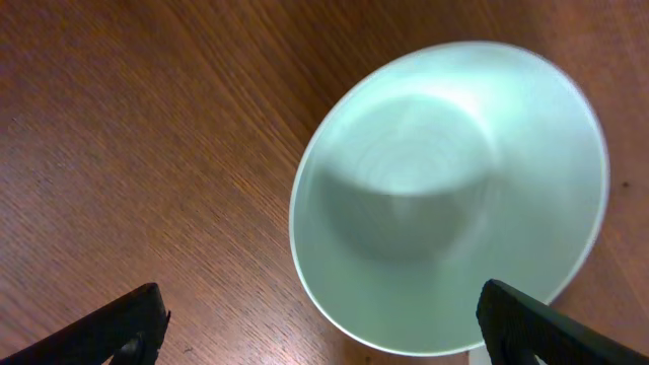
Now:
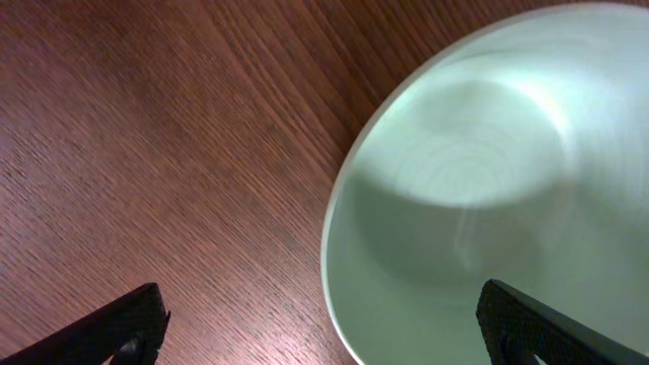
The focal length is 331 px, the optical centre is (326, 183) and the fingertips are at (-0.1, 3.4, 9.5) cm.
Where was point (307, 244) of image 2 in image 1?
[286, 231]
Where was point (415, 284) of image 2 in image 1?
[378, 261]
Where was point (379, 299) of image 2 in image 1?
[347, 273]
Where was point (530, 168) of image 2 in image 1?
[464, 163]
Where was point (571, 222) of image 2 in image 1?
[500, 205]
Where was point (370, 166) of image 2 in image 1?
[333, 165]
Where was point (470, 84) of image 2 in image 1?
[408, 97]
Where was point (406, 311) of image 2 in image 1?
[370, 283]
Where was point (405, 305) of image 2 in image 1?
[369, 279]
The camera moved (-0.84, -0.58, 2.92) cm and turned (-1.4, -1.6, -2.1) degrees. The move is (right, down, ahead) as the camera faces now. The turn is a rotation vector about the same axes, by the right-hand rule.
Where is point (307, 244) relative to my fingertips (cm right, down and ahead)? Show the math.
In image 1: (286, 231)
Lens distortion: small
Without the rotation = (286, 231) rotated by (1.4, 1.6, 2.1) degrees = (294, 221)
Shift in y = 221 - 244 = -23 px
Pixels from centre = 221 - 183 = 38 px
Depth = (focal length * move down - pixels from centre * move ahead) / shift = (331 * (-0.58) - 38 * 2.92) / (-23) = (-191.98 - 110.96) / (-23) = -302.94 / (-23) = 13.2 cm
Right of the camera = (x - centre x) * depth / focal length = (307 - 326) * 13.2 / 331 = -0.8 cm
Down from the camera = (y - centre y) * depth / focal length = (244 - 183) * 13.2 / 331 = 2.4 cm
From the fingertips = (right, down, depth) - fingertips = (-0.8, 2.4, 13.2) - (-0.1, 3.4, 9.5) = (-0.7, -1.0, 3.7) cm
Is that point where the fingertips would close? no
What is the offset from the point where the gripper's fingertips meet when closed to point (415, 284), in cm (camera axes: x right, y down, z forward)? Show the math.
In image 1: (378, 261)
Lens distortion: small
Without the rotation = (378, 261) rotated by (1.4, 1.6, 2.1) degrees = (384, 255)
Shift in x = 384 - 415 = -31 px
Pixels from centre = 384 - 326 = 58 px
Depth = (focal length * move right - pixels from centre * move ahead) / shift = (331 * (-0.84) - 58 * 2.92) / (-31) = (-278.04 - 169.36) / (-31) = -447.4 / (-31) = 14.4 cm
Right of the camera = (x - centre x) * depth / focal length = (415 - 326) * 14.4 / 331 = 3.9 cm
Down from the camera = (y - centre y) * depth / focal length = (284 - 183) * 14.4 / 331 = 4.4 cm
From the fingertips = (right, down, depth) - fingertips = (3.9, 4.4, 14.4) - (-0.1, 3.4, 9.5) = (4.0, 1.0, 4.9) cm
Is that point where the fingertips would close? no
